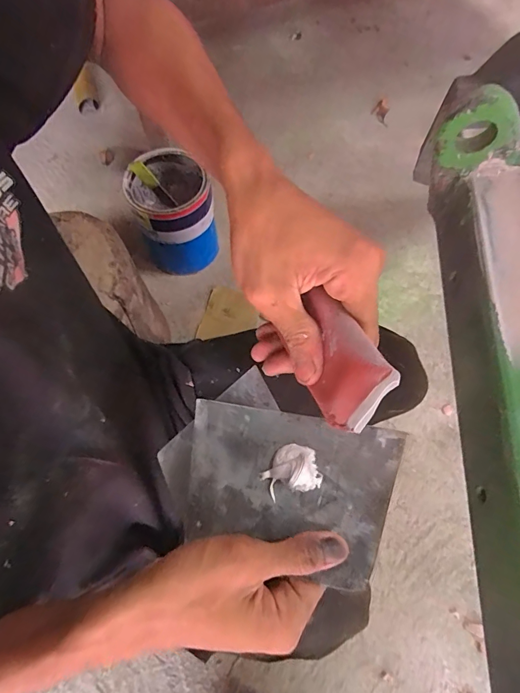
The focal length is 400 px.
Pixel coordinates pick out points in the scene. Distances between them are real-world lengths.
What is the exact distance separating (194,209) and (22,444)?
1.981 feet

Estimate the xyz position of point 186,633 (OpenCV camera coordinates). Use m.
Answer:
(-0.039, 0.152, 0.212)

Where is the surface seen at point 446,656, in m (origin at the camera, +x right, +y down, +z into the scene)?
(0.294, 0.491, 0.636)

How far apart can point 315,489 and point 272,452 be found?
0.04m

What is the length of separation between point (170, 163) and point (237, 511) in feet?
2.57

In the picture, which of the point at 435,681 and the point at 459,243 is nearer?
the point at 459,243

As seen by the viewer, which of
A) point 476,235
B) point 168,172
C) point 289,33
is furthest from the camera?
point 289,33

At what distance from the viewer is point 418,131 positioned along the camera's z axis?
3.763ft

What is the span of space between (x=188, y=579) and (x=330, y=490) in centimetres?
9.9

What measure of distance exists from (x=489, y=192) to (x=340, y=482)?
0.22 meters

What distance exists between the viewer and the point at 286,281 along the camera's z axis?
225mm

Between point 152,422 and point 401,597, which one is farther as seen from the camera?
point 401,597

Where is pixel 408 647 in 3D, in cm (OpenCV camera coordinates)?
(23.5, 47.9, 63.8)

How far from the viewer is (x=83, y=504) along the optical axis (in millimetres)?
358

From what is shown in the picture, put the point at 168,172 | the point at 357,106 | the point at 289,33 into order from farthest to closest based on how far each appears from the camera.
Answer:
the point at 289,33
the point at 357,106
the point at 168,172

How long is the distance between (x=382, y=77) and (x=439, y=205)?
4.121ft

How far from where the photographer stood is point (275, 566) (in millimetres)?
221

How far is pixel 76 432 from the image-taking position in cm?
31.3

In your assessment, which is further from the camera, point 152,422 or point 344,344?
point 152,422

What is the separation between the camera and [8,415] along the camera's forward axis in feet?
0.81

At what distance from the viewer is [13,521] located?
0.882 feet

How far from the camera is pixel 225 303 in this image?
894 millimetres

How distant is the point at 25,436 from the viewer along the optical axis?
262mm
